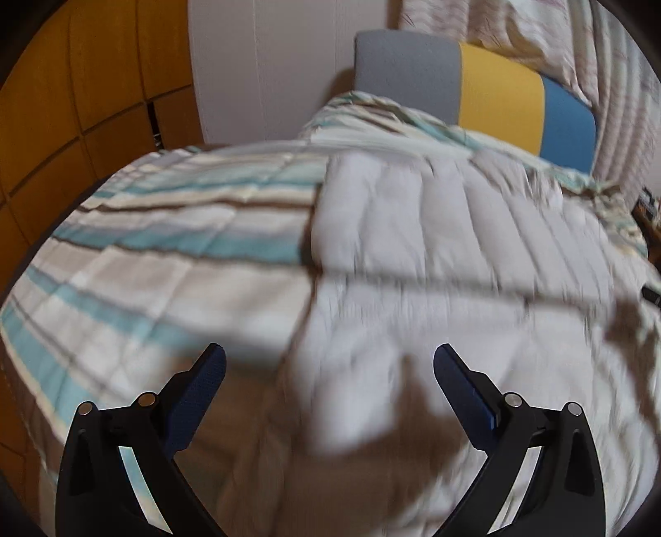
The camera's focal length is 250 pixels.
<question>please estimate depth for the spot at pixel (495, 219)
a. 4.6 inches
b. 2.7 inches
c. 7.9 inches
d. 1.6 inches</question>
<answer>c. 7.9 inches</answer>
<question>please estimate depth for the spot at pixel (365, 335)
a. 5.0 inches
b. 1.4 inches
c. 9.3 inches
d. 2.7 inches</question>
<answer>a. 5.0 inches</answer>
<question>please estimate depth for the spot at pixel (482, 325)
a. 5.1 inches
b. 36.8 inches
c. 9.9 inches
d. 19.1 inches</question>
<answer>a. 5.1 inches</answer>
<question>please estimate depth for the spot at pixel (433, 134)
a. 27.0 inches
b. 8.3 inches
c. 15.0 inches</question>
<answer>a. 27.0 inches</answer>
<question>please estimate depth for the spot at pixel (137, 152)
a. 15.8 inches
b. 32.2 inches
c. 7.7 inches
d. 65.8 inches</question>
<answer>b. 32.2 inches</answer>
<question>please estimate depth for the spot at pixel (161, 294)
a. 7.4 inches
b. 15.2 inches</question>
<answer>a. 7.4 inches</answer>
